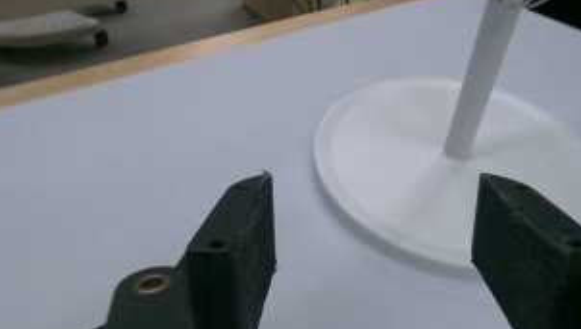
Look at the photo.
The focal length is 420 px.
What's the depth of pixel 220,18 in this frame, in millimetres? It's roughly 2042 millimetres from the lens.
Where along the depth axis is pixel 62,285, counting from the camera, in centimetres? 23.5 centimetres.
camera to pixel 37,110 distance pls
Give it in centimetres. Maybe 36.2 centimetres.
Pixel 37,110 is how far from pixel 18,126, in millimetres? Just about 21 millimetres.
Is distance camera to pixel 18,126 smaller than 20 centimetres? No
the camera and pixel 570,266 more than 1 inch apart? Yes
